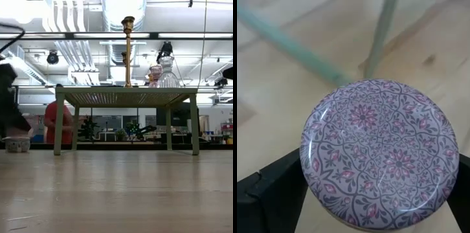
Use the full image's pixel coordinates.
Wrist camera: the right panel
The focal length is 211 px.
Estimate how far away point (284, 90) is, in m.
0.189
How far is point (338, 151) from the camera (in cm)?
7.6
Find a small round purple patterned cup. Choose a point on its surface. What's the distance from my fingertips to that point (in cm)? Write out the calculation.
Where the fingertips would meet: pixel (374, 155), depth ≈ 11.0 cm
Small round purple patterned cup: pixel (380, 152), depth ≈ 7.6 cm
Ahead = object depth − fingertip depth = 7.6 − 11.0 = -3.4 cm
Right of the fingertips ≈ -0.1 cm
Down from the fingertips ≈ -0.7 cm
Straight-line distance = √(ahead² + right² + down²) = √((-3.4)² + (-0.1)² + (-0.7)²) = 3.5 cm
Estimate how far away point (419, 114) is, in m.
0.083
